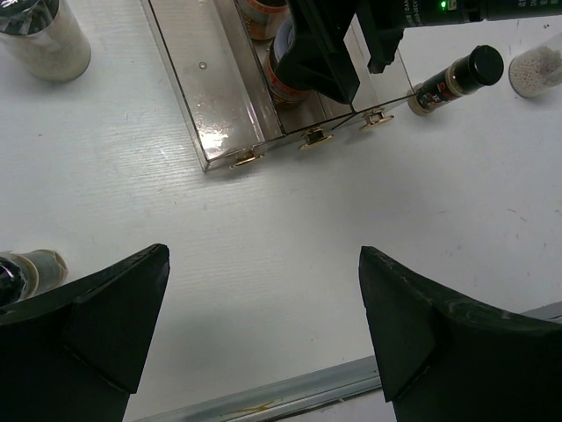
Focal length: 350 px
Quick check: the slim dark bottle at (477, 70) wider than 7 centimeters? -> no
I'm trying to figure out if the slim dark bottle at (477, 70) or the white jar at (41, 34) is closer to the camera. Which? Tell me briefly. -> I'd say the white jar.
